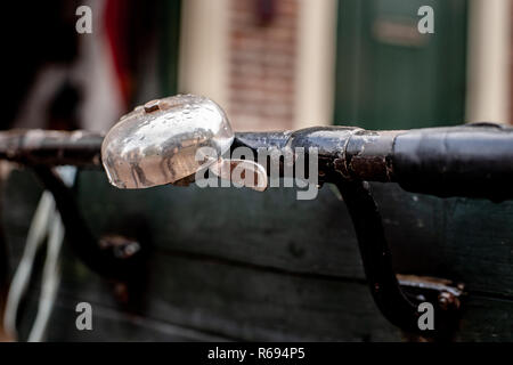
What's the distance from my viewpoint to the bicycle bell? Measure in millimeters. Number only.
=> 460
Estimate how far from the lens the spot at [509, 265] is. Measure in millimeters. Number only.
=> 515
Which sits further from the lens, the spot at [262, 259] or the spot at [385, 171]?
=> spot at [262, 259]
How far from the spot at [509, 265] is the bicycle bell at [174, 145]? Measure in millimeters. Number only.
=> 186
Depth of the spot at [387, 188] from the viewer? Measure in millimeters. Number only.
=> 562
